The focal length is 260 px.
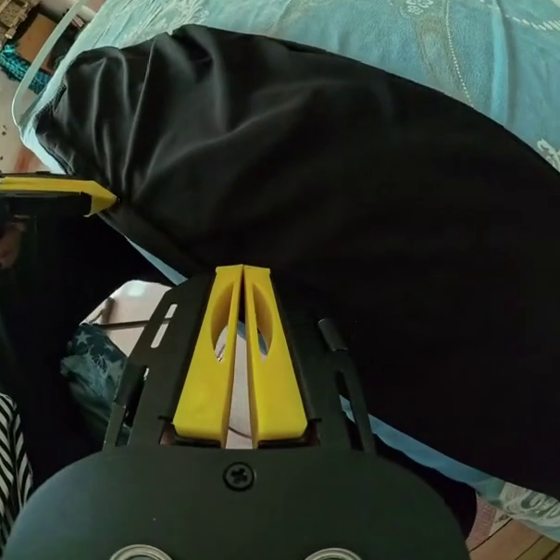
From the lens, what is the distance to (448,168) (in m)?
0.187

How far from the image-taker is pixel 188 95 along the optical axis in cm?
27.3

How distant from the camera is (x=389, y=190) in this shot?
198mm

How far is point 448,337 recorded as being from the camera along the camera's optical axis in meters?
0.181

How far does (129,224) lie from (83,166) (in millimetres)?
189

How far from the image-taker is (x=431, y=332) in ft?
0.608

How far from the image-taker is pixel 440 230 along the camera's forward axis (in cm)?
18.7

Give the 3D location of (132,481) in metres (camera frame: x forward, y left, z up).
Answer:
(0.039, 0.029, -0.043)

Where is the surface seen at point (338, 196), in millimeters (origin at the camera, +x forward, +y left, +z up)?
(205, -48, 66)

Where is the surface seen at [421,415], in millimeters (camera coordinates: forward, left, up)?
(189, -123, -111)

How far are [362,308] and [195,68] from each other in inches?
14.30

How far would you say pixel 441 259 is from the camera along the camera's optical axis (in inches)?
7.31

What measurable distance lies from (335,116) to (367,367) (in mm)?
217

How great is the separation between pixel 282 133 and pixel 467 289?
8.03 inches

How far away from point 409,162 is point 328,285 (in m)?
0.123

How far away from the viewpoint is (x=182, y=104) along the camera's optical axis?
27.4 cm

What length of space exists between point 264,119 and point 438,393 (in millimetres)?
290

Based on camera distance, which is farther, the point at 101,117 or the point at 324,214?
the point at 101,117

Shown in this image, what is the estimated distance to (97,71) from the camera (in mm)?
355
